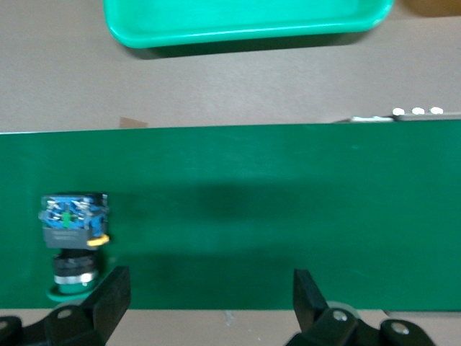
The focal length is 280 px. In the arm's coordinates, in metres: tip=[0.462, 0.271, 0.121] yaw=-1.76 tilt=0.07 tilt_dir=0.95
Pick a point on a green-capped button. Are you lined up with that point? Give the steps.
Green-capped button: at (73, 241)
Spot straight below the gripper: (222, 244)
Gap right in the image ≈ -0.110 m
Gap up in the image ≈ 0.007 m
Image right, in the arm's axes = (cos(yaw), sin(yaw)) = (cos(-1.76), sin(-1.76)) = (-0.188, -0.982)
Image up, in the arm's axes = (-sin(yaw), cos(yaw)) = (0.982, -0.188)
Move = gap right · image right + gap up · image up = -0.110 · (-0.188, -0.982) + 0.007 · (0.982, -0.188) = (0.028, 0.107) m
Goal = tip + move = (0.462, 0.271) + (0.028, 0.107) = (0.490, 0.378) m
Distance to move = √(0.028² + 0.107²) = 0.111 m
Lined up (within 0.02 m)? 0.111 ≥ 0.02, so no
